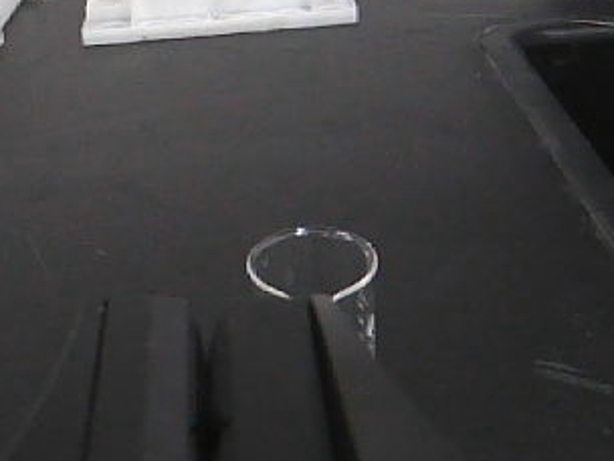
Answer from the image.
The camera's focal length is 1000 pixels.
lens-to-pixel (316, 391) distance = 0.101 m
pixel (182, 110) depth from viewpoint = 0.618 m
depth to pixel (576, 215) = 0.477 m
